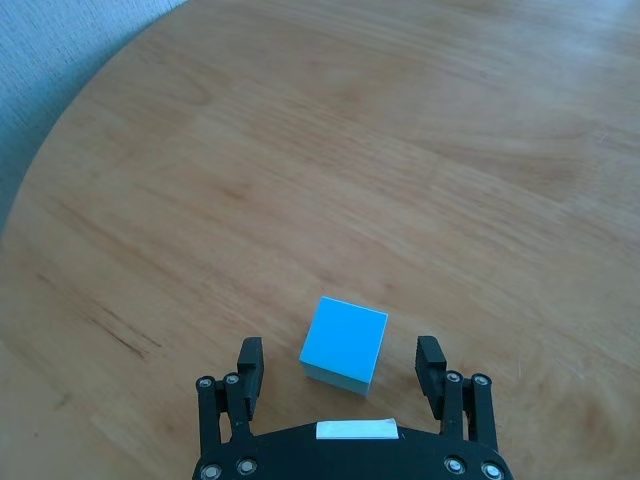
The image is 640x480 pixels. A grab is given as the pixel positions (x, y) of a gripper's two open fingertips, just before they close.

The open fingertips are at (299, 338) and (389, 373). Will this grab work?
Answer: Yes

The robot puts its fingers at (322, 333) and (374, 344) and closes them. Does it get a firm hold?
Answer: No

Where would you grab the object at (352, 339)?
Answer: [[291, 334], [400, 370]]

